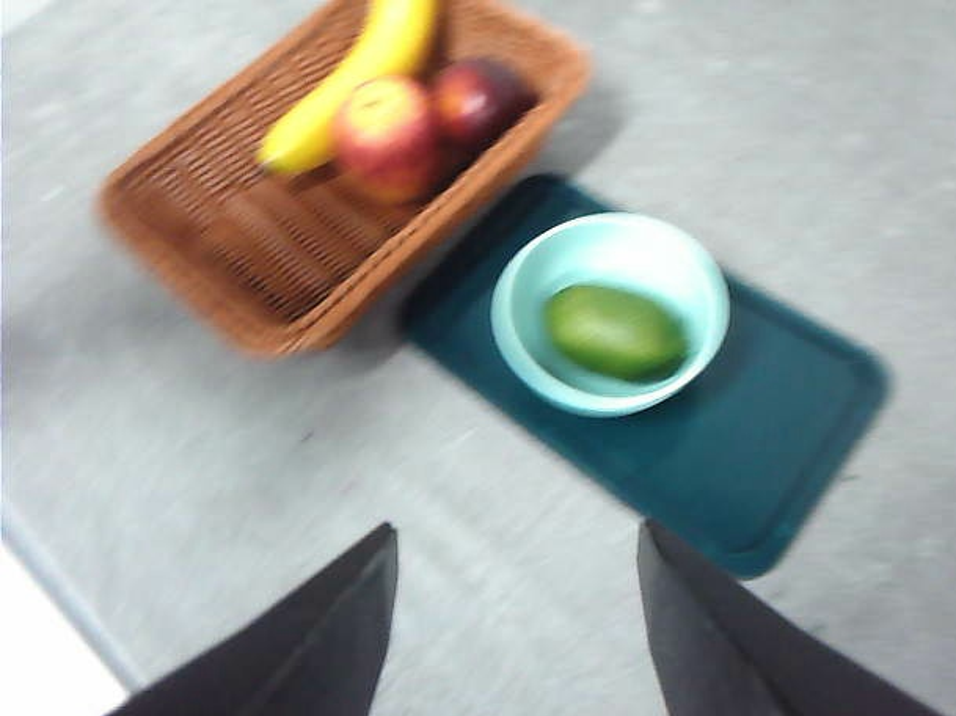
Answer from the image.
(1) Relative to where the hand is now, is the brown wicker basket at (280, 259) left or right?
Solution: Left.
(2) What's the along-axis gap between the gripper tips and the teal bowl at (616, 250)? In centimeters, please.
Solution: 31.6 centimeters.
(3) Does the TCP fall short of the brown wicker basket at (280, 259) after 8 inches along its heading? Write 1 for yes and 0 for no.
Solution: 1
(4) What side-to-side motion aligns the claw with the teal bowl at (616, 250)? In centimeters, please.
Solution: 6.0 centimeters right.
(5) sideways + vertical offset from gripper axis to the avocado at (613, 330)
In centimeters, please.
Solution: 5.3 centimeters right, 4.5 centimeters down.
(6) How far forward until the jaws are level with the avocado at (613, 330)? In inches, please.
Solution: 10.4 inches.
